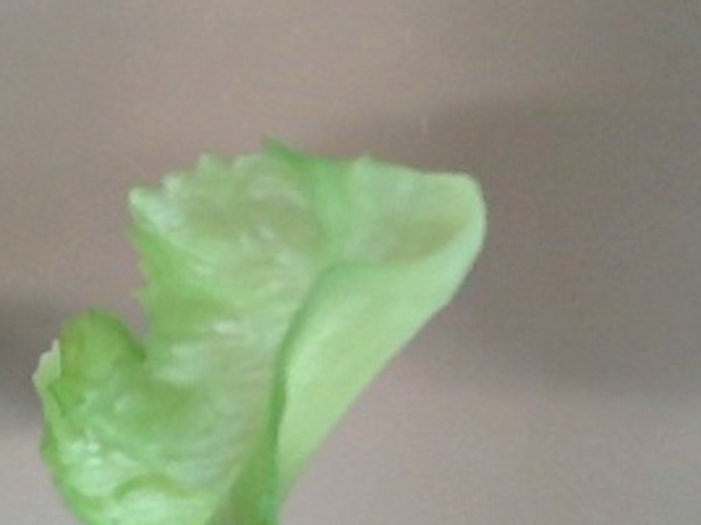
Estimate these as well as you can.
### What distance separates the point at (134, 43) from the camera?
260 mm.

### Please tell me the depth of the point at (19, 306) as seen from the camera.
317 mm.

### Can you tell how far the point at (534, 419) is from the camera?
334 mm.

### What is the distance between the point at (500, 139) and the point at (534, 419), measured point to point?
106 mm.

